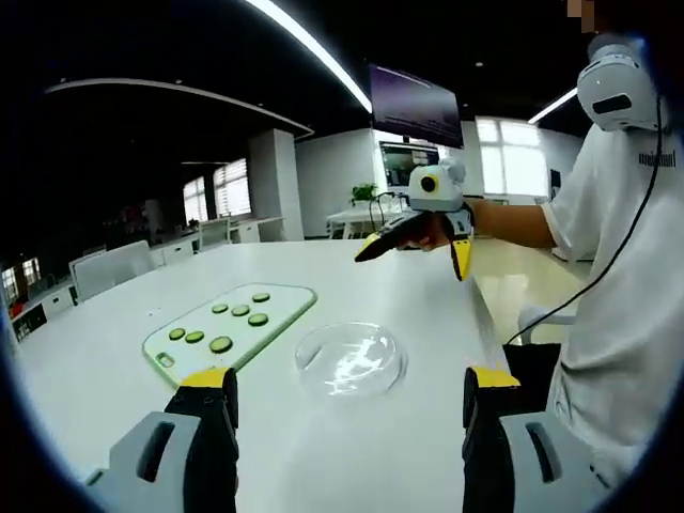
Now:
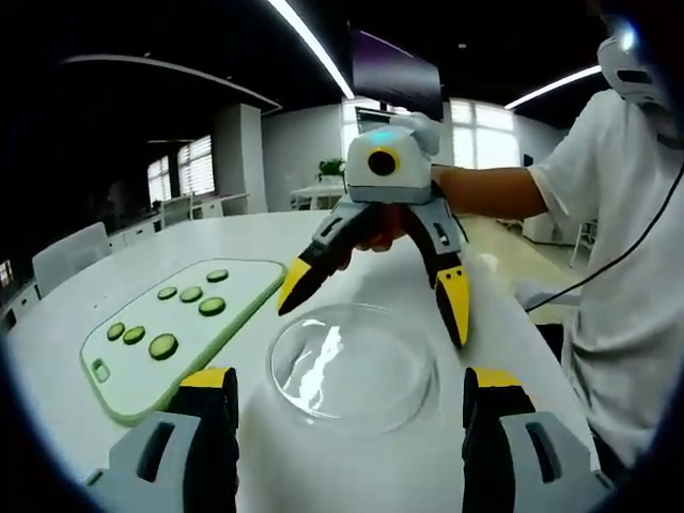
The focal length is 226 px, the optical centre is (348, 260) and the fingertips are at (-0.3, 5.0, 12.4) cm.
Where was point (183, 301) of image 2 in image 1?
[234, 315]
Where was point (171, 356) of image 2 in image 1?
[227, 351]
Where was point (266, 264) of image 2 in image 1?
[302, 289]
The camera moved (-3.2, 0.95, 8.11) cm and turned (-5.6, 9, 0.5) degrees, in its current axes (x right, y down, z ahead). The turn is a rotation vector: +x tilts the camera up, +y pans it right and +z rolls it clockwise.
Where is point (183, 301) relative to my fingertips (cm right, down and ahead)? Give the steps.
Match in image 1: (234, 315)
Lens distortion: too large to triangulate
Estimated depth ~ 20.9 cm
Right of the camera ~ -19.3 cm
Down from the camera ~ 4.8 cm
From the fingertips = (right, down, depth) - fingertips = (-19.3, 4.8, 20.9) - (-0.3, 5.0, 12.4) = (-19.0, -0.2, 8.5) cm
Between the fingers? no
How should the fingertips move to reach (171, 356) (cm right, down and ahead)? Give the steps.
Match in image 1: (227, 351)
Lens distortion: too large to triangulate
Estimated depth ~ 13.0 cm
Right of the camera ~ -14.5 cm
Down from the camera ~ 7.8 cm
From the fingertips = (right, down, depth) - fingertips = (-14.5, 7.8, 13.0) - (-0.3, 5.0, 12.4) = (-14.2, 2.8, 0.6) cm
Between the fingers? no
